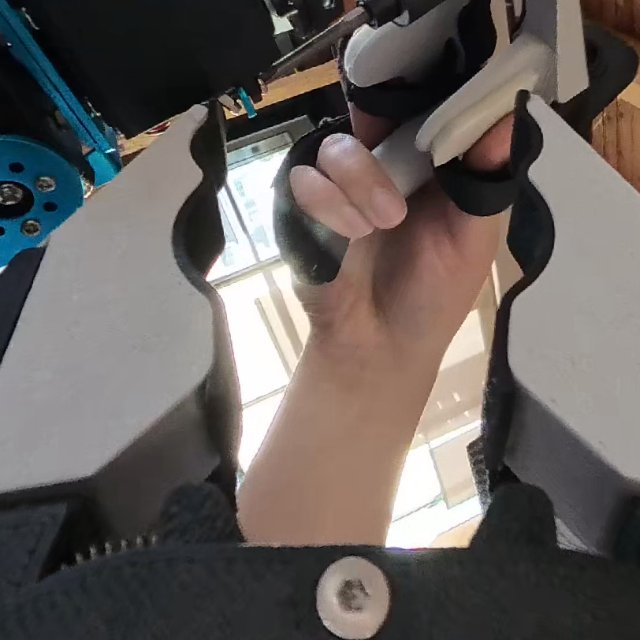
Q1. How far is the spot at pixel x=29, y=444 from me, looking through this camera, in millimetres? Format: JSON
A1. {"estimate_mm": 74}

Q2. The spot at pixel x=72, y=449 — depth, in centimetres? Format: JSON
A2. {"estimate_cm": 7.3}

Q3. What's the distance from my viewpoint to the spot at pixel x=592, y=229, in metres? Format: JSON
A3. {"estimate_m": 0.090}

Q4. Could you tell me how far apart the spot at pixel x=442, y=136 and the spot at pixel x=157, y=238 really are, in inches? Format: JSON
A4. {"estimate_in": 4.5}

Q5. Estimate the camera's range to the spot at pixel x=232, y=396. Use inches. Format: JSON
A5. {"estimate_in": 3.3}

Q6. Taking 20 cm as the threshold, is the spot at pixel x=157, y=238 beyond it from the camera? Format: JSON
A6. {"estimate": false}

